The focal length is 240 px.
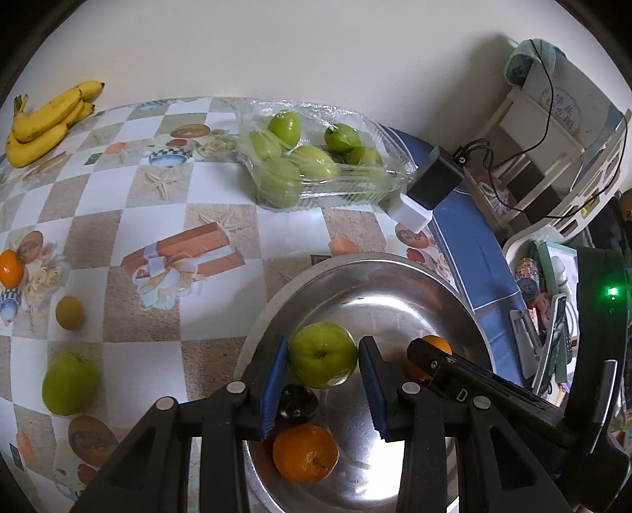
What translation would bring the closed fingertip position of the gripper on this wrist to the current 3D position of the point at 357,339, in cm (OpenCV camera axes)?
(3.0, 1.4, 5.5)

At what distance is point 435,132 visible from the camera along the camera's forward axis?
44.8 centimetres

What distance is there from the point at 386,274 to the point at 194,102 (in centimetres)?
36.8

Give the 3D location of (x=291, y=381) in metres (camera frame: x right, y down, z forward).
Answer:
(-0.019, 0.069, 0.151)

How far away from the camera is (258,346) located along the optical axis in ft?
0.43

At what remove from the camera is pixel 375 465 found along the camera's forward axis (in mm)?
142

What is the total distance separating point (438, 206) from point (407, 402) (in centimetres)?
33.9

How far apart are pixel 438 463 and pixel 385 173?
239 mm

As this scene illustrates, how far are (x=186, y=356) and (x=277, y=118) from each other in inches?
9.66

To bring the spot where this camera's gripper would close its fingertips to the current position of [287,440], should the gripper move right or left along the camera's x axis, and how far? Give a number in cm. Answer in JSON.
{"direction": "left", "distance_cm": 1.8}

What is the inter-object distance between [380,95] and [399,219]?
0.29m

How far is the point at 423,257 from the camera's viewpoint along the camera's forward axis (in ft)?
0.85

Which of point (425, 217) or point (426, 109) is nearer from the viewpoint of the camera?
point (425, 217)

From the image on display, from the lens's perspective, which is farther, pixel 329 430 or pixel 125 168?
pixel 125 168

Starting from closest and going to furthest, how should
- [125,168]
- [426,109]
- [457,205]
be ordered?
1. [125,168]
2. [457,205]
3. [426,109]

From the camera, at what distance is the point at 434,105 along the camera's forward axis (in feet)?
1.25

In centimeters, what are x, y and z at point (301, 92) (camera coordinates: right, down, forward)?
(-3.2, -31.8, 32.7)

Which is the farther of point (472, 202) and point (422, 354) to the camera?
point (472, 202)

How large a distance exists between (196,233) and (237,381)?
0.15 metres

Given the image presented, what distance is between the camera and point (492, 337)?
0.811 ft

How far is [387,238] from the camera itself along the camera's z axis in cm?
25.3

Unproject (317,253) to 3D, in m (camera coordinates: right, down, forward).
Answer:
(-0.002, -0.021, 0.212)

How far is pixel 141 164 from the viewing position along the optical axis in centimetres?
18.8

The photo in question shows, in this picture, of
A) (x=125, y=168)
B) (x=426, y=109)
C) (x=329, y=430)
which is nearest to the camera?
(x=329, y=430)

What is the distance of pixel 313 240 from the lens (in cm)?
21.7

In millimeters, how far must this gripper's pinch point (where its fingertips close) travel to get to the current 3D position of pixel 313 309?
45

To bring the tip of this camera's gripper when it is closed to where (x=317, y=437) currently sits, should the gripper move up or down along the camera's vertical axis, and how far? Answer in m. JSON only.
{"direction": "down", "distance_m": 0.057}
